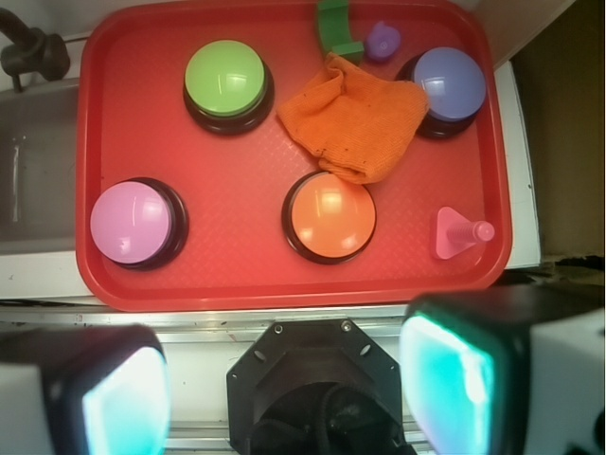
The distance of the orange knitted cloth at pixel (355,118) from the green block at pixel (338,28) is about 94 mm.
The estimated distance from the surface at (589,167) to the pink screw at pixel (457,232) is 136 mm.
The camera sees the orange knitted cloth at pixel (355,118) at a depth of 274 mm.
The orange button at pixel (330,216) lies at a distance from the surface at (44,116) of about 307 mm.
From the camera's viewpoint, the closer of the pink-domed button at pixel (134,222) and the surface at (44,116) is the pink-domed button at pixel (134,222).
